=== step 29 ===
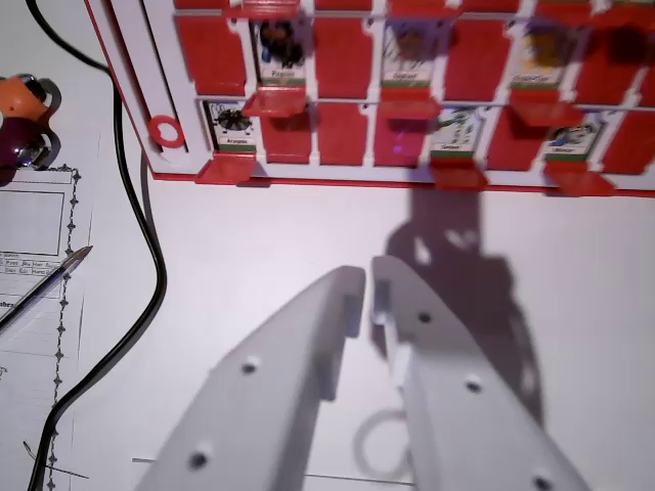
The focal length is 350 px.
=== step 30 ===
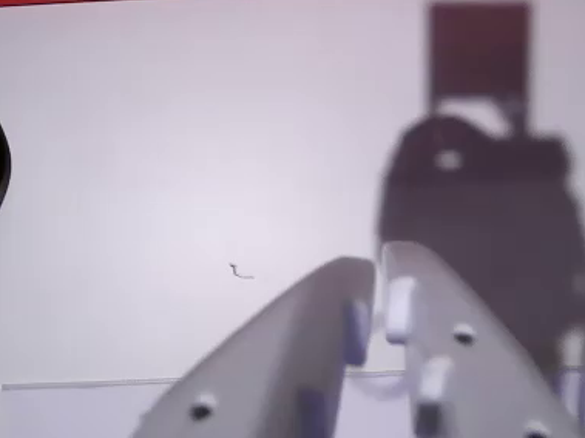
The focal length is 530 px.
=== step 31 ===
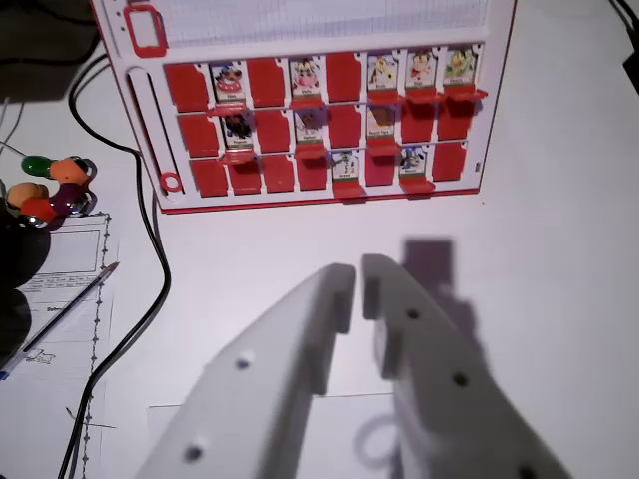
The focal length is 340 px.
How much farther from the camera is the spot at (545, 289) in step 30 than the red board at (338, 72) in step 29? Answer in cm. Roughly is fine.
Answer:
6
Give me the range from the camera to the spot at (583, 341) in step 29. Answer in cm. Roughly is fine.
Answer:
21
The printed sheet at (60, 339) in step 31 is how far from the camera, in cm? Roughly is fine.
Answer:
32
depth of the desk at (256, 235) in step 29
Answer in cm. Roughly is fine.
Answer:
23
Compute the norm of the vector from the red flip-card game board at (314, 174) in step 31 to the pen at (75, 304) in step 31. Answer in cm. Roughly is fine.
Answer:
26
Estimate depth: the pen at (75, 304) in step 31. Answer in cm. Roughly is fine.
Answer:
33
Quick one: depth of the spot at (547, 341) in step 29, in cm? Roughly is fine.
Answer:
21
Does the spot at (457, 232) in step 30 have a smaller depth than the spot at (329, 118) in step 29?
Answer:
no
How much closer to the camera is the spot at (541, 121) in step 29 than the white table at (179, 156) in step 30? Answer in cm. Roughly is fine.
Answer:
8
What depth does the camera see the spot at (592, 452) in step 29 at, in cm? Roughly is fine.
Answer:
20
